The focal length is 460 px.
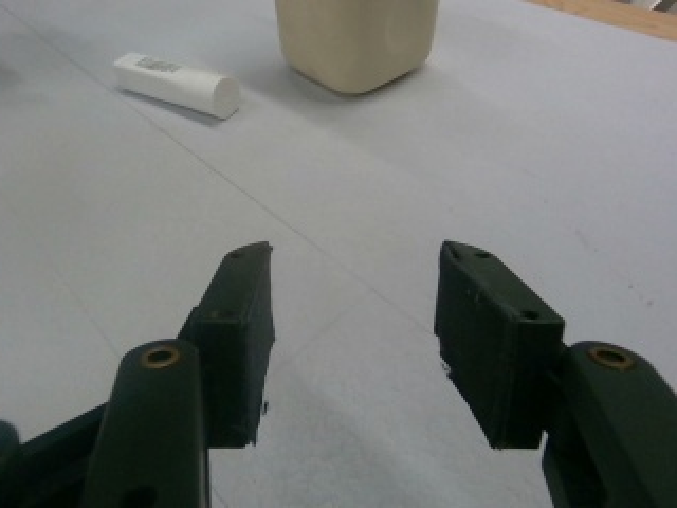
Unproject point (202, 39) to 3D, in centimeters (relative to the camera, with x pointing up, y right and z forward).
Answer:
(16.7, -10.7, 35.1)

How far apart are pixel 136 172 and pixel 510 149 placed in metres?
0.203

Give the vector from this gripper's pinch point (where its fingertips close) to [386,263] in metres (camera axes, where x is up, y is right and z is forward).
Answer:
(0.002, 0.017, 0.088)

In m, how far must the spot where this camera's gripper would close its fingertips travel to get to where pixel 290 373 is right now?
0.069

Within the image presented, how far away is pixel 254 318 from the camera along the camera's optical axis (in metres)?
0.082

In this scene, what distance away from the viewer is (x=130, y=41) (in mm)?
354

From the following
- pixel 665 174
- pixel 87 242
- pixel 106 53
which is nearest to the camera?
pixel 87 242

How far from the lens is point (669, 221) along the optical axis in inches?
8.47

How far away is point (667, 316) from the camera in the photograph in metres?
0.183

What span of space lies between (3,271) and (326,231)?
0.489ft

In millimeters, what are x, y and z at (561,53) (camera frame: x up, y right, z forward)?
(136, 151, 318)

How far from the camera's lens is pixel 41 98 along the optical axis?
0.984 ft

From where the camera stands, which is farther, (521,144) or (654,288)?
(521,144)

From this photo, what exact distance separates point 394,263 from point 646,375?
0.448 feet

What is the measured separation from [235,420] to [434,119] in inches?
9.18

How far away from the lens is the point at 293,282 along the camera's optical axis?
19.4 cm

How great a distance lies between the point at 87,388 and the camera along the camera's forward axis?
0.164 metres

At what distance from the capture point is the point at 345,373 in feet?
0.549

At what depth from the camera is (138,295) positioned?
0.191m

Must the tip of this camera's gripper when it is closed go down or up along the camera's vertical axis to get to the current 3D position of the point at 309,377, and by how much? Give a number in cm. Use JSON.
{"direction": "down", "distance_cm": 3.8}

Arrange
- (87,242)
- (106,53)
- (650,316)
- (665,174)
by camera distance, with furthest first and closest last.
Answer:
(106,53)
(665,174)
(87,242)
(650,316)

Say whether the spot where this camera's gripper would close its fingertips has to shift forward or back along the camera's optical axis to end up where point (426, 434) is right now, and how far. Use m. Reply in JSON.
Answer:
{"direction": "forward", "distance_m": 0.040}

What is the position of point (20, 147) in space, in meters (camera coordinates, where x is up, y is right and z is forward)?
(0.064, -0.191, 0.264)

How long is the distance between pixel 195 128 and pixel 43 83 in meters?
0.140

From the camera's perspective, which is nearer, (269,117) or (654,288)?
(654,288)

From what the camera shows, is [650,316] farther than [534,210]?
No

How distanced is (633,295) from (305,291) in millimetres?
132
